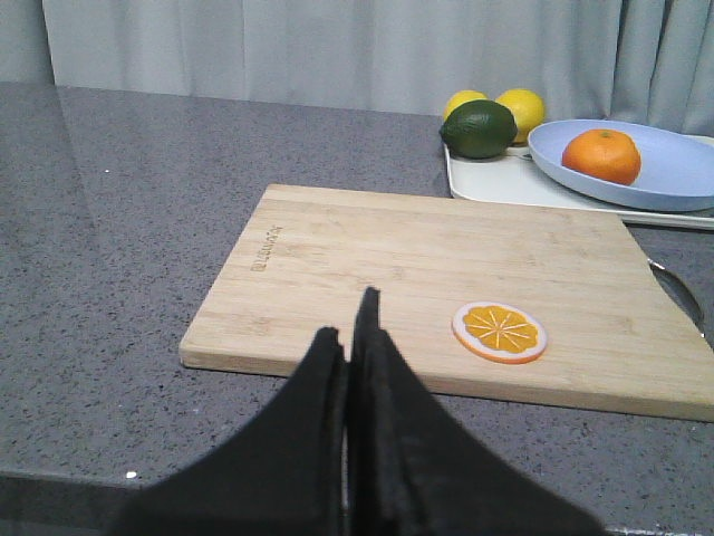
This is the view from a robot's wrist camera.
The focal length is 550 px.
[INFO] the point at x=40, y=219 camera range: 480 mm
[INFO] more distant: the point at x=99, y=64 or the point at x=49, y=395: The point at x=99, y=64
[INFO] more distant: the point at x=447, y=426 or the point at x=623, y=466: The point at x=623, y=466
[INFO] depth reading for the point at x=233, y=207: 518 mm
